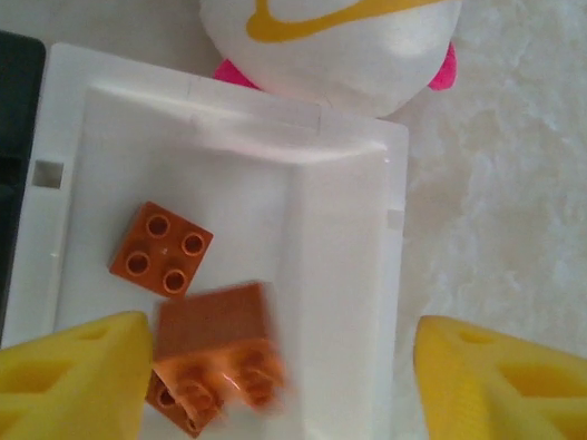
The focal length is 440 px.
Query: With the camera's rightward direction counted as positive, is the sideways correction the gripper needs to line up with the orange lego located at (158, 398) negative or positive?
Result: negative
Query: Suppose the image were accidentally flipped top-to-bottom. On which side of centre would the orange lego located at (158, 398) then be, left or right?
Result: left
